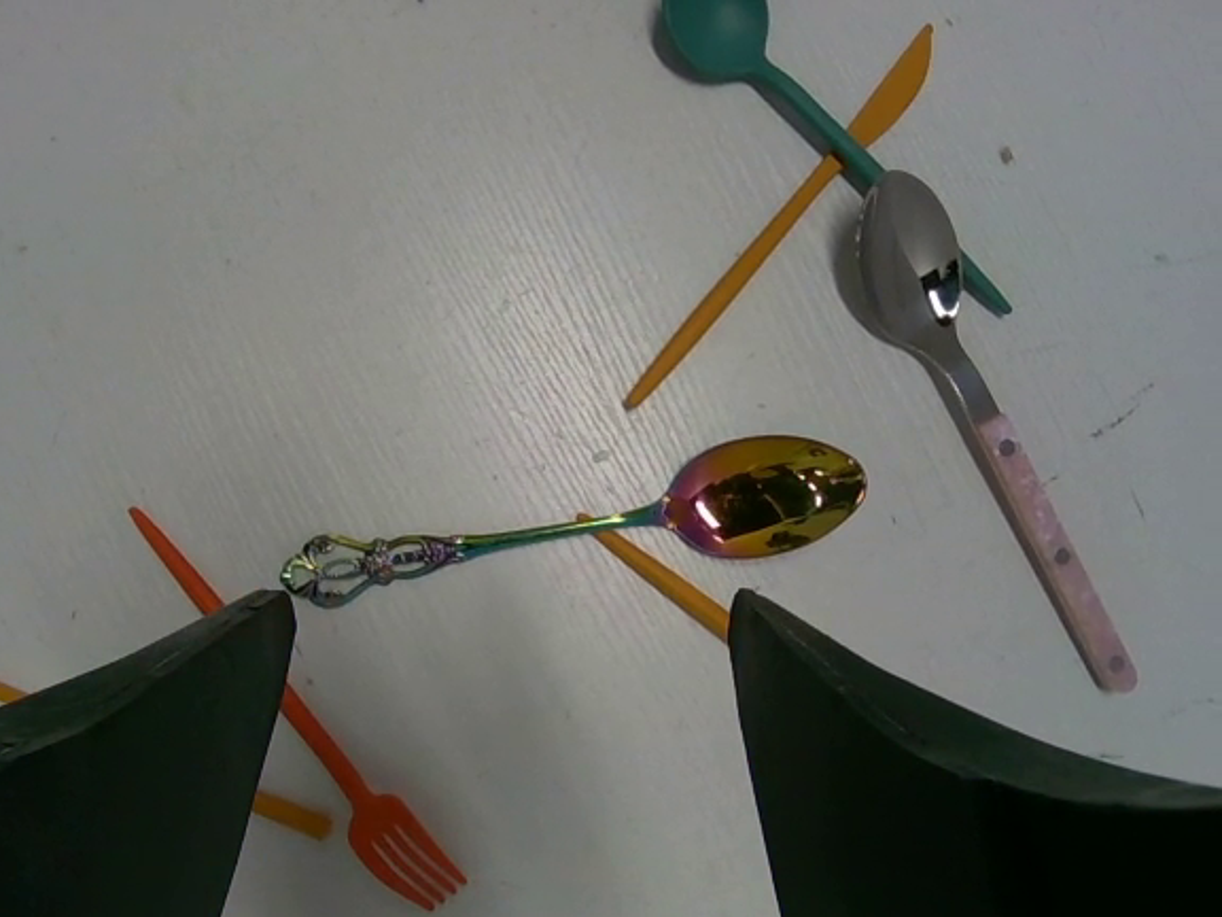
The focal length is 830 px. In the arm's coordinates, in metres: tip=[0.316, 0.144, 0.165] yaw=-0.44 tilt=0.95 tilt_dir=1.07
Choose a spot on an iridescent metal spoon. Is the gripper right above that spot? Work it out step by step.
Iridescent metal spoon: pixel (565, 527)
Going straight down, the gripper lands at: (491, 593)
Offset right in the image ≈ 0.026 m
Offset up in the image ≈ 0.024 m
Image right, in the arm's axes = (cos(yaw), sin(yaw)) = (cos(-0.44), sin(-0.44)) = (0.905, -0.426)
Image up, in the arm's axes = (-sin(yaw), cos(yaw)) = (0.426, 0.905)
Move = offset right * image right + offset up * image up = 0.026 * (0.905, -0.426) + 0.024 * (0.426, 0.905) = (0.034, 0.011) m
Goal = tip + move = (0.316, 0.144) + (0.034, 0.011) = (0.350, 0.155) m
Length of the move = sqrt(0.034^2 + 0.011^2) = 0.036 m
Lined up (within 0.02 m)? 0.036 >= 0.02, so no
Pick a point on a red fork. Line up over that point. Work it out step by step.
Red fork: pixel (376, 824)
Going straight down, the gripper lands at: (491, 593)
Offset right in the image ≈ -0.039 m
Offset up in the image ≈ -0.079 m
Image right, in the arm's axes = (cos(yaw), sin(yaw)) = (cos(-0.44), sin(-0.44)) = (0.905, -0.426)
Image up, in the arm's axes = (-sin(yaw), cos(yaw)) = (0.426, 0.905)
Move = offset right * image right + offset up * image up = -0.039 * (0.905, -0.426) + (-0.079) * (0.426, 0.905) = (-0.069, -0.055) m
Goal = tip + move = (0.316, 0.144) + (-0.069, -0.055) = (0.247, 0.089) m
Length of the move = sqrt((-0.069)^2 + (-0.055)^2) = 0.088 m
Already lined up (within 0.02 m)? 0.088 >= 0.02, so no
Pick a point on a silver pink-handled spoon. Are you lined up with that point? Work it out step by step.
Silver pink-handled spoon: pixel (934, 274)
Going straight down, the gripper lands at: (491, 593)
Offset right in the image ≈ 0.158 m
Offset up in the image ≈ 0.116 m
Image right, in the arm's axes = (cos(yaw), sin(yaw)) = (cos(-0.44), sin(-0.44)) = (0.905, -0.426)
Image up, in the arm's axes = (-sin(yaw), cos(yaw)) = (0.426, 0.905)
Move = offset right * image right + offset up * image up = 0.158 * (0.905, -0.426) + 0.116 * (0.426, 0.905) = (0.192, 0.038) m
Goal = tip + move = (0.316, 0.144) + (0.192, 0.038) = (0.508, 0.182) m
Length of the move = sqrt(0.192^2 + 0.038^2) = 0.196 m
Lined up (within 0.02 m)? 0.196 >= 0.02, so no
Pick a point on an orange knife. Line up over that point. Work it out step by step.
Orange knife: pixel (777, 223)
Going straight down, the gripper lands at: (491, 593)
Offset right in the image ≈ 0.105 m
Offset up in the image ≈ 0.139 m
Image right, in the arm's axes = (cos(yaw), sin(yaw)) = (cos(-0.44), sin(-0.44)) = (0.905, -0.426)
Image up, in the arm's axes = (-sin(yaw), cos(yaw)) = (0.426, 0.905)
Move = offset right * image right + offset up * image up = 0.105 * (0.905, -0.426) + 0.139 * (0.426, 0.905) = (0.154, 0.081) m
Goal = tip + move = (0.316, 0.144) + (0.154, 0.081) = (0.470, 0.225) m
Length of the move = sqrt(0.154^2 + 0.081^2) = 0.174 m
Already lined up (within 0.02 m)? 0.174 >= 0.02, so no
